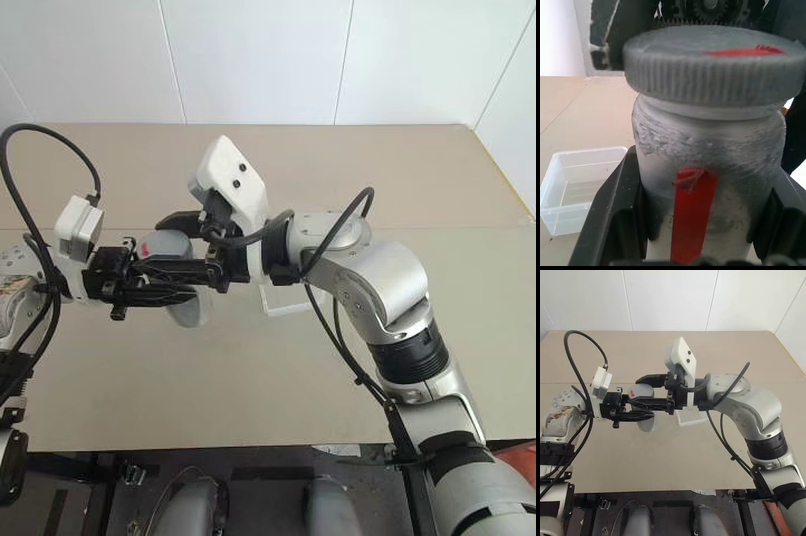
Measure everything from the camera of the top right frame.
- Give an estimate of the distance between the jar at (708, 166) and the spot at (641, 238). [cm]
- About 3.2 centimetres, straight-line.
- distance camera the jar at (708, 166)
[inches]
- 2.1 inches, roughly.
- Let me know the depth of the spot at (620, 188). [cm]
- I'd say 6.3 centimetres.
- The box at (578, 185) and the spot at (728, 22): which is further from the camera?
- The box at (578, 185) is deeper.
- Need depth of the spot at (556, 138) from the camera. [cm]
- Around 39.6 centimetres.
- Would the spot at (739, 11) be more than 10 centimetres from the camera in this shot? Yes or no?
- No
